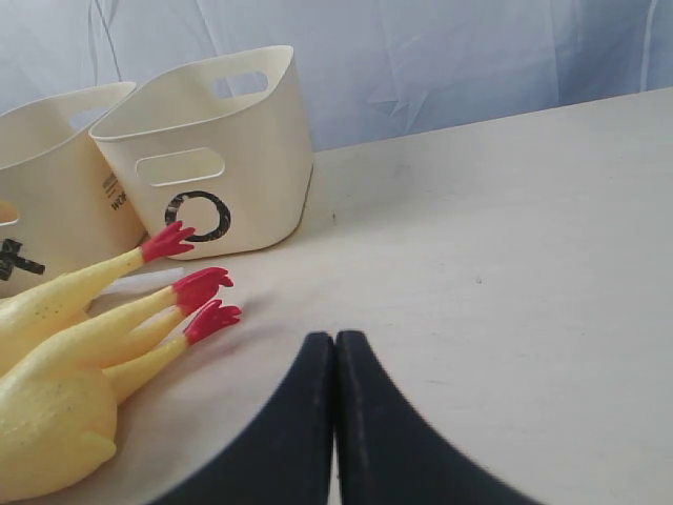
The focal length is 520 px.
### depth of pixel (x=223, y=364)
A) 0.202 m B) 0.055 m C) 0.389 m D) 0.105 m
C)

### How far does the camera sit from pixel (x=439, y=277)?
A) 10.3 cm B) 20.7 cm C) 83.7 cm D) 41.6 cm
D)

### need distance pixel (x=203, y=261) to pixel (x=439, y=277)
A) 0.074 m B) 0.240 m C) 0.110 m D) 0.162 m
B)

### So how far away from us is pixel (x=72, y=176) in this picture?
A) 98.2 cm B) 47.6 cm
B)

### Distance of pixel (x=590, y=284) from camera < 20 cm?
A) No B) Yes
A)

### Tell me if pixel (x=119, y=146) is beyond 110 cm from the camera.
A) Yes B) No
B)

